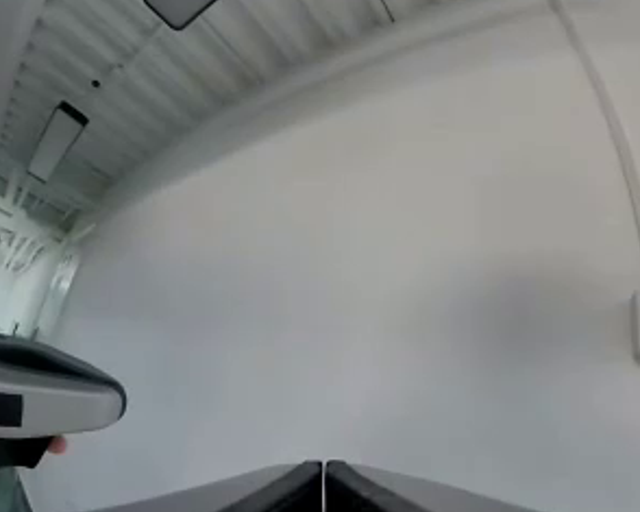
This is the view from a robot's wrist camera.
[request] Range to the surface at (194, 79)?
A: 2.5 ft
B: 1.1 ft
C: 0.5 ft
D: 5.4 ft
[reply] D
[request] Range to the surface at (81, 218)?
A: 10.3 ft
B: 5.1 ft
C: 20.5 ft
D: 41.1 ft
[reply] A
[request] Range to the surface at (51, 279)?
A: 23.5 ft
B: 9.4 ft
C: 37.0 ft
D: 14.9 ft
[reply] B
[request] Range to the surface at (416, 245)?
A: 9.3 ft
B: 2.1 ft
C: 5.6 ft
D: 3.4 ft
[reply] B
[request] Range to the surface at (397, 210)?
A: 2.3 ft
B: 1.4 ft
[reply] A
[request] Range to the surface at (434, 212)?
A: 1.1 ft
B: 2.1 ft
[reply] B
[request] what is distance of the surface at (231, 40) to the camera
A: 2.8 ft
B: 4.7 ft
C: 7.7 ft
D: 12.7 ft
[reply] B
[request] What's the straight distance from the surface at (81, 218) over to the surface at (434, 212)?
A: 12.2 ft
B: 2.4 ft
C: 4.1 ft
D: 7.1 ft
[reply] A
